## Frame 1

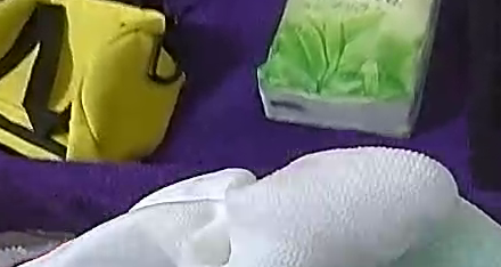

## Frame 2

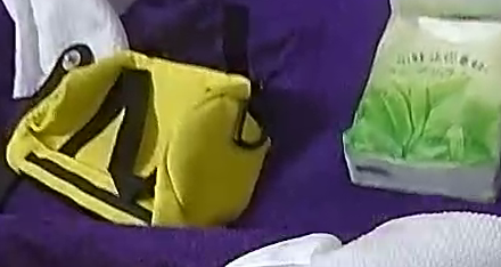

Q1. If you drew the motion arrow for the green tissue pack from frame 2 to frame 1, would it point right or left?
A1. left

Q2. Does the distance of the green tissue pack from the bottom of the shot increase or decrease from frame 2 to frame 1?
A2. increase

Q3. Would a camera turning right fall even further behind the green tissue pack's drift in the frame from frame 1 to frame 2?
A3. no

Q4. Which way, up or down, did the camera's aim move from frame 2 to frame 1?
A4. down

